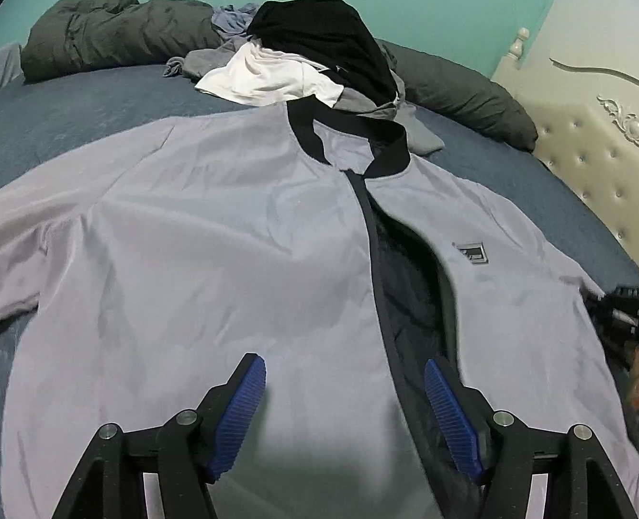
1. Could you figure out which of the point at (359, 369) and the point at (172, 353) is farther away?
point at (359, 369)
2. Is the point at (341, 479) in excess of 2.8 in from the lens?
Yes.
3. How far away from the viewer does the point at (170, 286) sit? Give it in inches. Just the number.
6.2
4. quick q: the point at (113, 243) under 3 in from the cam?
No.
5. what is distance of the point at (100, 328) to the camera
Give it in inches. Just the number.
4.9
6. Check whether the distance from the camera to the point at (289, 404) is below 10 in.
Yes.
7. Straight-line distance, the point at (113, 243) to the point at (172, 353)? Give it in inches. Just the number.
3.3
8. Length of the straight line joining the point at (341, 479) and the point at (170, 286)? Give it in inches. Just the number.
5.5
